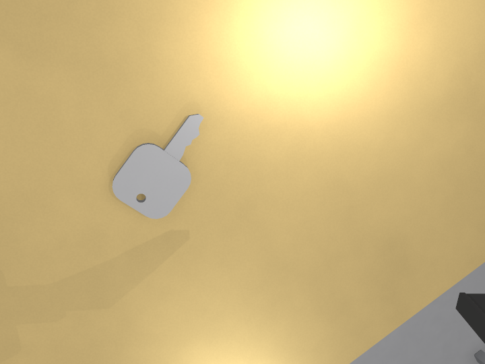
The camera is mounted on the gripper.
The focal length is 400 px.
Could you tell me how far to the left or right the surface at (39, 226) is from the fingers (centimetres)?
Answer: 7.8 cm to the left or so.
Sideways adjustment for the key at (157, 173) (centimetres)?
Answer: For the key at (157, 173): 3.0 cm to the left.
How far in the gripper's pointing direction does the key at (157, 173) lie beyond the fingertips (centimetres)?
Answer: Something like 8.9 cm.
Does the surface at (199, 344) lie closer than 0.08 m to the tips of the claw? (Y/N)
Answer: N
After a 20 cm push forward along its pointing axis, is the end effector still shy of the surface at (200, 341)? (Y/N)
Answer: N
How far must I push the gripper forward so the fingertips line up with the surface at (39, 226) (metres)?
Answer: It's 0.079 m.
